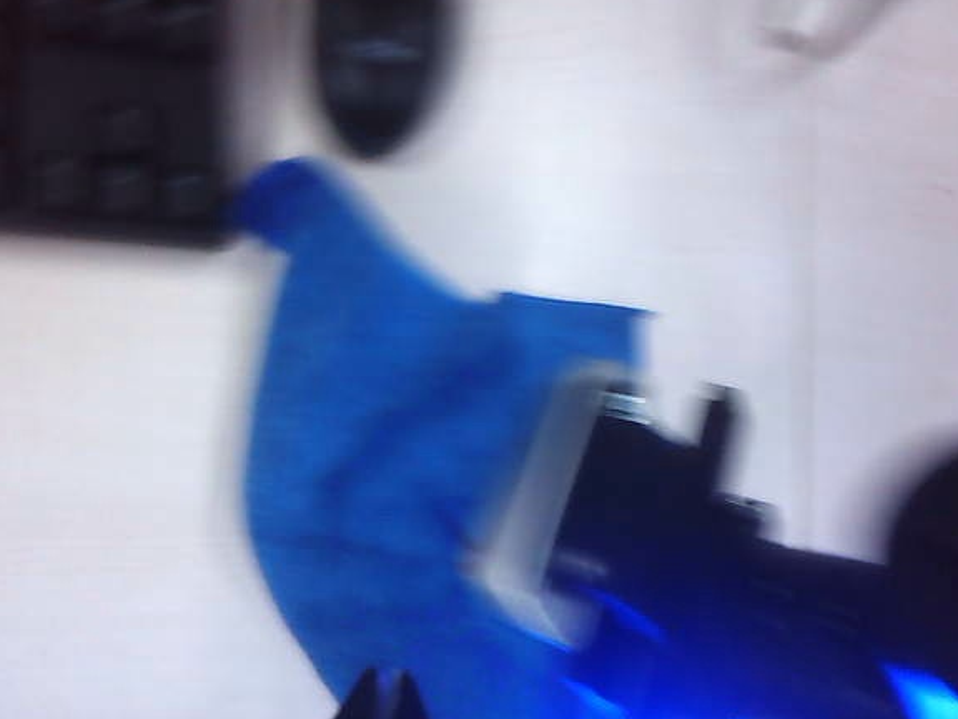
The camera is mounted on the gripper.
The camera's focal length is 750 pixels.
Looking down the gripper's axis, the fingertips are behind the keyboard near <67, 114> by 8.1 in.
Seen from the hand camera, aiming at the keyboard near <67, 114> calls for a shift up.
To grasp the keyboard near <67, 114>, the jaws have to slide left.
